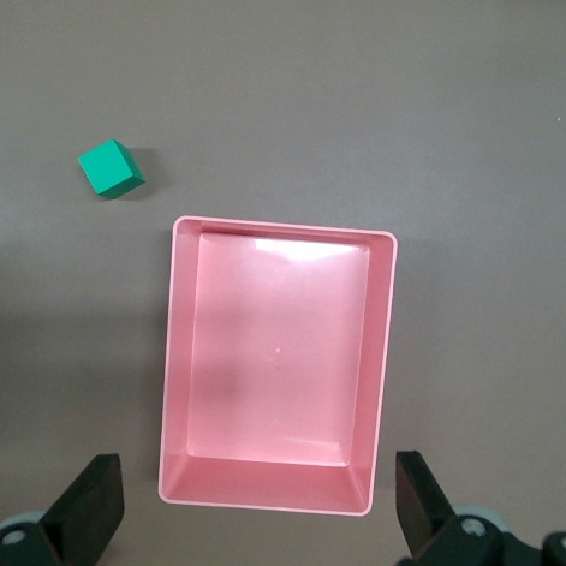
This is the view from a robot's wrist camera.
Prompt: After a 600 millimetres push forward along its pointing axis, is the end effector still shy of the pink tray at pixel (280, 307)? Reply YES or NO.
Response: NO

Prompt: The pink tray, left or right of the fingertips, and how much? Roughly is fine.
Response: 2 millimetres to the right

